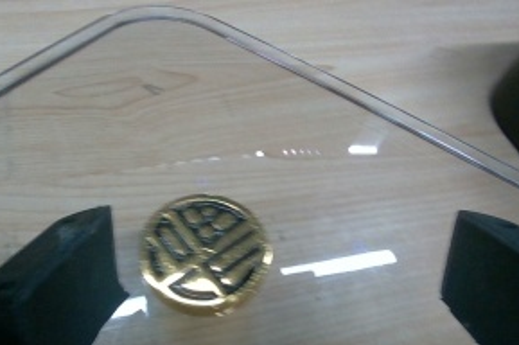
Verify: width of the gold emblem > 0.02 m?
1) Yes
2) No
1
